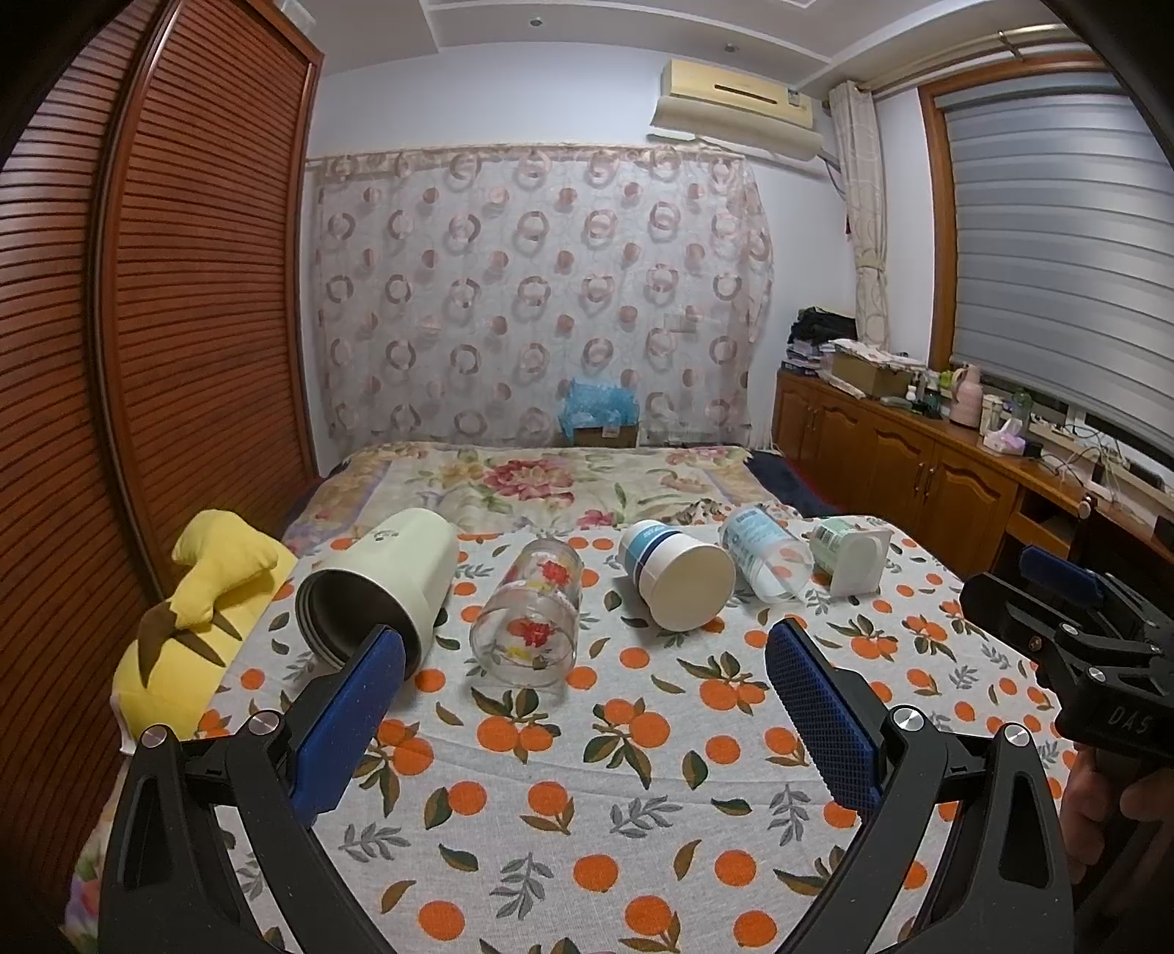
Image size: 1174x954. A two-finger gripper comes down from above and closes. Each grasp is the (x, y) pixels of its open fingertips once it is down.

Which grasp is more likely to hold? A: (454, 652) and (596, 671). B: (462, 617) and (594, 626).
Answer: B

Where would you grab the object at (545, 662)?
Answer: [[475, 606], [602, 619]]

